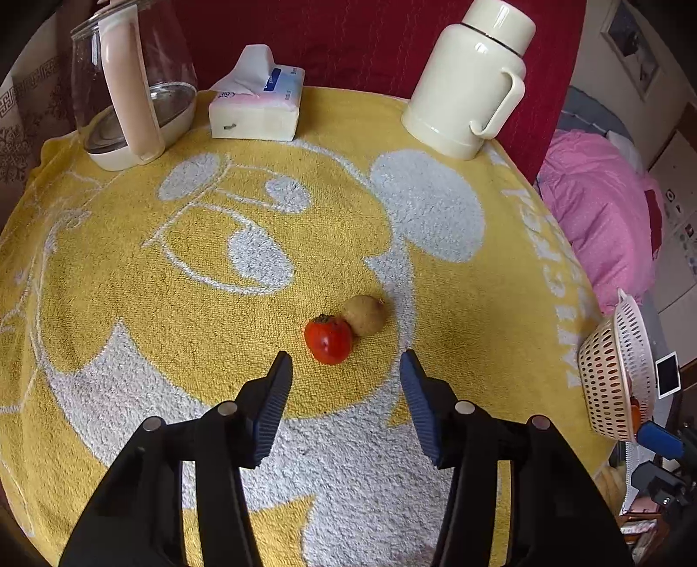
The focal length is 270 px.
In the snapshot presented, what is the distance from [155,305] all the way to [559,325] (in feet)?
1.250

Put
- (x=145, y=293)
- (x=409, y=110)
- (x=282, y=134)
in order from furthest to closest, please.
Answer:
1. (x=409, y=110)
2. (x=282, y=134)
3. (x=145, y=293)

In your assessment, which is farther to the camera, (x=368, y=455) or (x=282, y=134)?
(x=282, y=134)

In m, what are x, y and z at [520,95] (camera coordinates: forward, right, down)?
(0.190, 0.193, -0.213)

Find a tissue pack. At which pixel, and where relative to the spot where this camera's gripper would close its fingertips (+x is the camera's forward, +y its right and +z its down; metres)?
(256,105), offset (0.077, -0.087, -0.213)

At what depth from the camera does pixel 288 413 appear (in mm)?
144

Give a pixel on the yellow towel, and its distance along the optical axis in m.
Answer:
[130, 279], 0.150 m

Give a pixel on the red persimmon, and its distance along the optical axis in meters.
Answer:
(328,339), 0.148 meters

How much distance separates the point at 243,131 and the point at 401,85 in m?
0.658

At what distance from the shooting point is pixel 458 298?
20.9 centimetres

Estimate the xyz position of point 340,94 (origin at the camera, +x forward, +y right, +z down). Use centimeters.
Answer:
(31.8, -0.7, -28.2)

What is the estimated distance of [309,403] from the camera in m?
0.150

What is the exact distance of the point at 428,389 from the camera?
90 millimetres

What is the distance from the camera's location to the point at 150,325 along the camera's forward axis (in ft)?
0.470

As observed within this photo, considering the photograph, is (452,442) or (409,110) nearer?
(452,442)

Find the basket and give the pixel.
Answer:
[610, 371]

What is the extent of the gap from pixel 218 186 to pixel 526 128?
3.728ft

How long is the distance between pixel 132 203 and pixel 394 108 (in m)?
0.371

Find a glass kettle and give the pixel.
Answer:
(130,87)

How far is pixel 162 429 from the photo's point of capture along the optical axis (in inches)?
2.45

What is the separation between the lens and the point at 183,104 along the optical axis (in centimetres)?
20.1

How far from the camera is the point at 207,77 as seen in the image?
0.494m

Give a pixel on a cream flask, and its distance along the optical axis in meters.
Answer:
(471, 83), 0.221 meters
